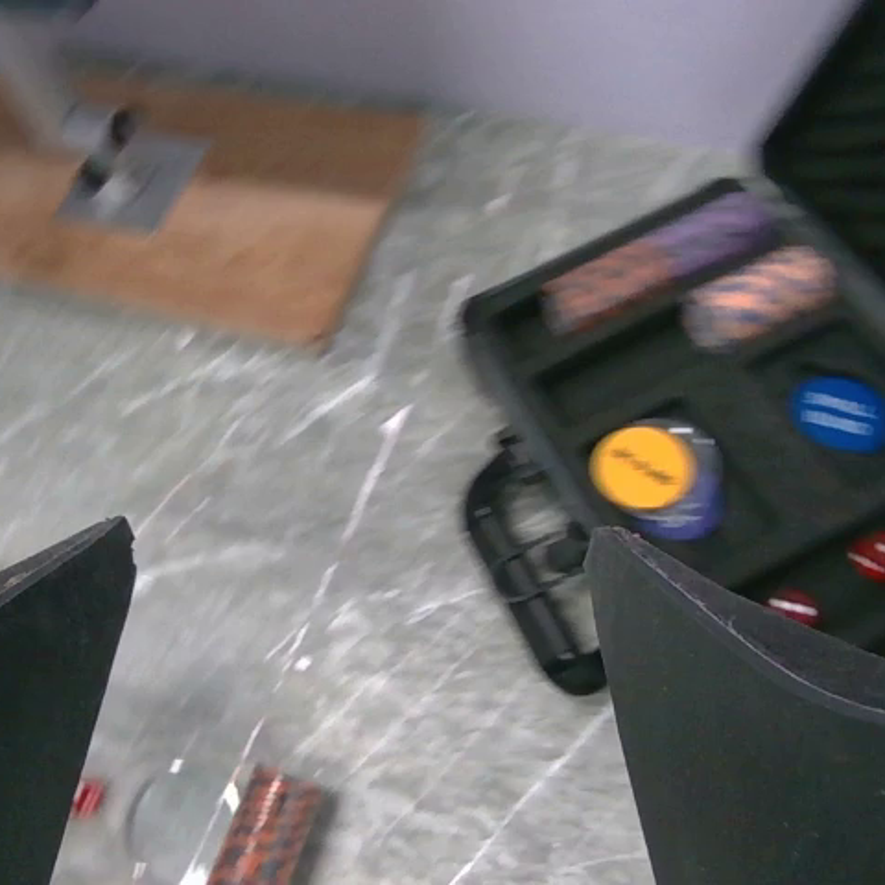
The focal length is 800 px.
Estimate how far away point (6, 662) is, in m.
0.10
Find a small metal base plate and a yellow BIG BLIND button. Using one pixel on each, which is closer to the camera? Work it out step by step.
Small metal base plate: at (157, 161), depth ≈ 65.9 cm
Yellow BIG BLIND button: at (640, 460), depth ≈ 43.2 cm
Comparison: 43.2 < 65.9
Closer: yellow BIG BLIND button
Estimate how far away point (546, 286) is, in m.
0.49
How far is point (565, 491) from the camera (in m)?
0.43
